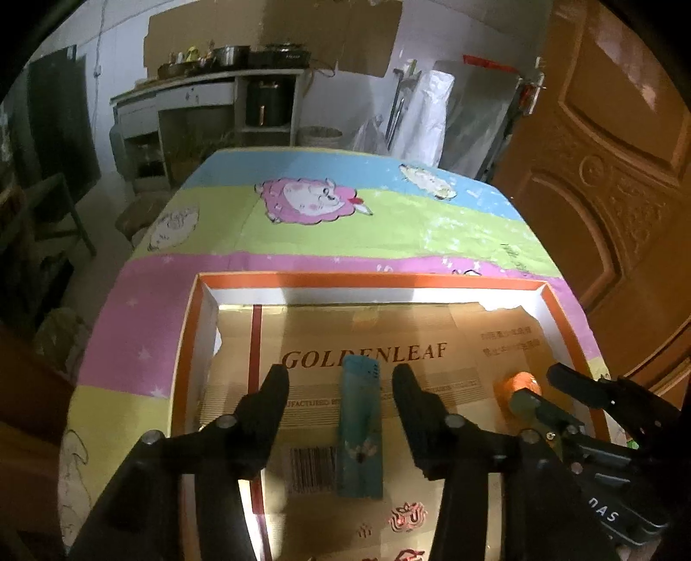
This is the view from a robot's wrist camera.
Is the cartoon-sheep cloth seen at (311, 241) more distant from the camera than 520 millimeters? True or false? False.
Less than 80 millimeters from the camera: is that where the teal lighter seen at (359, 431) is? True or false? False.
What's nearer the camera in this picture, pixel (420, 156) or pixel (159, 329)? Pixel (159, 329).
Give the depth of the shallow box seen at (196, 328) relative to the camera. 139 millimeters.
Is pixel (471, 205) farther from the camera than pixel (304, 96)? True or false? False.
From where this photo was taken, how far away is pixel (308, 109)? 1429 millimeters.
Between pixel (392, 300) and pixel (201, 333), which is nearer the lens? Pixel (201, 333).
